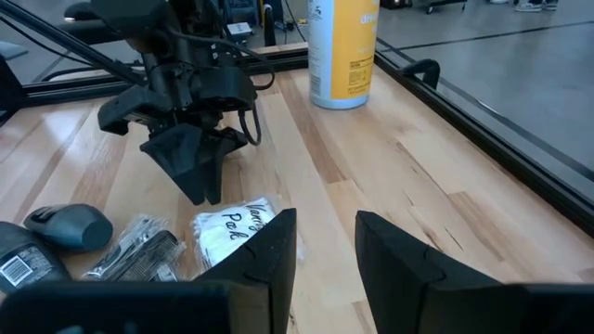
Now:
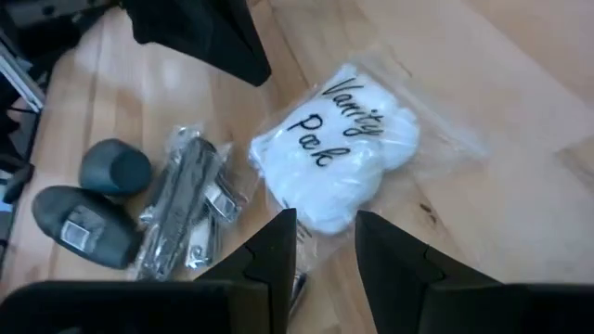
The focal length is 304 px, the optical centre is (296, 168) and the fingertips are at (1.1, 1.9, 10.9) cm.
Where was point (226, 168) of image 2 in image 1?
[177, 256]
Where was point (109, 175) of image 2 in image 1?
[82, 231]
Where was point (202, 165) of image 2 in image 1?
[163, 249]
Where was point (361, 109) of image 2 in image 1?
[261, 220]
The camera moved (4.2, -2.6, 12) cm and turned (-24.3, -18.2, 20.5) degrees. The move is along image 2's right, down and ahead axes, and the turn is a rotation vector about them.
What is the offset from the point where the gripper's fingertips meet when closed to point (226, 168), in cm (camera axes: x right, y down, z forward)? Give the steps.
Same point in image 1: (177, 256)
Lens distortion: small
With the camera's turn undone = (177, 256) rotated by (24.3, 18.2, -20.5) degrees = (293, 141)
Shift in x = 293 − 226 = 67 px
Pixels from centre = 293 − 296 = -3 px
Depth = (focal length × move right − pixels from centre × move ahead) ÷ shift = (304 × 4.2 − (-3) × 12) ÷ 67 = (1276.8 − (-36)) ÷ 67 = 1312.8 ÷ 67 = 19.6 cm
Right of the camera = (x − centre x) × depth ÷ focal length = (226 − 296) × 19.6 ÷ 304 = -4.5 cm
Down from the camera = (y − centre y) × depth ÷ focal length = (168 − 168) × 19.6 ÷ 304 = 0.0 cm
Offset = (right, down, depth) − fingertips = (-4.5, 0.0, 19.6) − (1.1, 1.9, 10.9) = (-5.6, -1.9, 8.7) cm
If I closed now, would that point be between the fingertips? no
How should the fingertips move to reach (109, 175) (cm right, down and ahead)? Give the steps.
Same point in image 1: (82, 231)
Lens distortion: small
With the camera's turn undone = (82, 231) rotated by (24.3, 18.2, -20.5) degrees = (215, 146)
Shift in x = 215 − 109 = 106 px
Pixels from centre = 215 − 296 = -81 px
Depth = (focal length × move right − pixels from centre × move ahead) ÷ shift = (304 × 4.2 − (-81) × 12) ÷ 106 = (1276.8 − (-972)) ÷ 106 = 2248.8 ÷ 106 = 21.2 cm
Right of the camera ≈ -13.2 cm
Down from the camera ≈ 0.5 cm
Offset = (right, down, depth) − fingertips = (-13.2, 0.5, 21.2) − (1.1, 1.9, 10.9) = (-14.3, -1.4, 10.3) cm
If I closed now, would that point be between the fingertips? no
